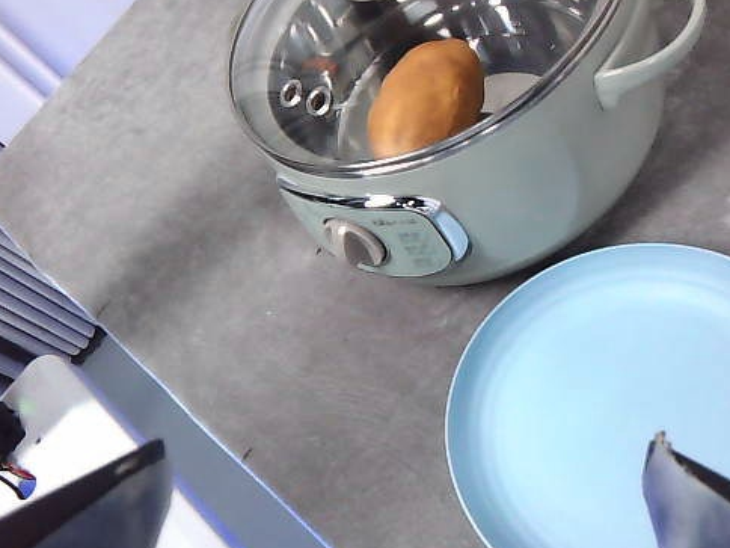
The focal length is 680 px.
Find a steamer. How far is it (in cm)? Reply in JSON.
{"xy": [519, 165], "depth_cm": 34.1}
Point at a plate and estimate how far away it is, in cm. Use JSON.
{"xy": [640, 405], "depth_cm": 36.9}
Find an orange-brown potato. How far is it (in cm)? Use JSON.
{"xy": [427, 98], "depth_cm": 39.4}
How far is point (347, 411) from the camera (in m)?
0.445
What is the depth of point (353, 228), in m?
0.374
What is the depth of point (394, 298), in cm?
47.1
